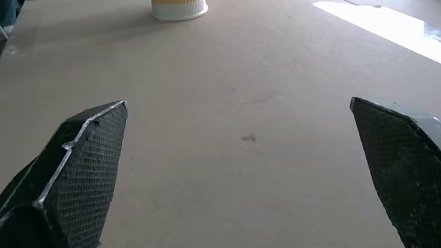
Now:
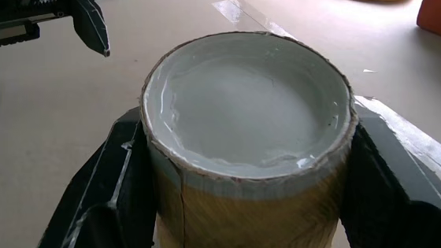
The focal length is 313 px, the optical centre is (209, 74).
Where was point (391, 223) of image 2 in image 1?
on the gripper
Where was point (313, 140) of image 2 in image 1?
out of view
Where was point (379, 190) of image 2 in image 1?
on the gripper
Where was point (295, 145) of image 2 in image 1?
out of view
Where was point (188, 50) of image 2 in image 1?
moved
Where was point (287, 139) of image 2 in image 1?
out of view
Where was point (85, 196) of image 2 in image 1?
on the gripper
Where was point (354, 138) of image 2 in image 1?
on the gripper
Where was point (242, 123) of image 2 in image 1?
out of view
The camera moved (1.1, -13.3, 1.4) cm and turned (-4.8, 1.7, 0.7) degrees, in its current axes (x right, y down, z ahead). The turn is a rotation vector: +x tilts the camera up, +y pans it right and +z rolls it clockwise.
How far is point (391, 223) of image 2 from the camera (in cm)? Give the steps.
In image 1: it moves with the camera, so can't triangulate
Depth by eye ≈ 5.9 cm
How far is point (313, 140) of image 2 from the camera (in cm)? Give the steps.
In image 1: out of view, so can't triangulate
Depth by eye ≈ 6.7 cm
